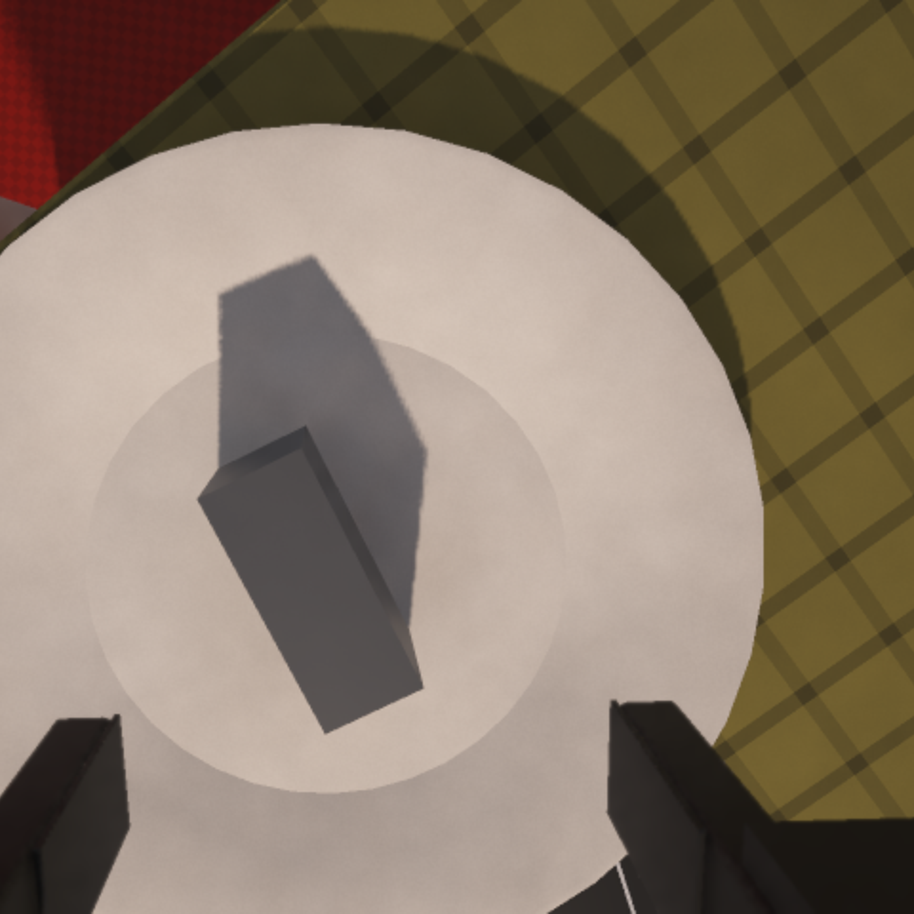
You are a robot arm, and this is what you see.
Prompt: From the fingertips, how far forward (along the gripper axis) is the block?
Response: about 10.9 cm

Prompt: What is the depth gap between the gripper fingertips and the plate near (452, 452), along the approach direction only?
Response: about 15.0 cm

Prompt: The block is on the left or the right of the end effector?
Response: left

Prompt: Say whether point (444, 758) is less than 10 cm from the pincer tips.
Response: nope

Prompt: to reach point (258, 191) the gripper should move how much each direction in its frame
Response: left 2.8 cm, then up 8.9 cm, then forward 13.6 cm

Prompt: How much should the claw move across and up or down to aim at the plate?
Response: right 2.9 cm, then up 1.4 cm

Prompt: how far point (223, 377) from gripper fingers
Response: about 15.7 cm

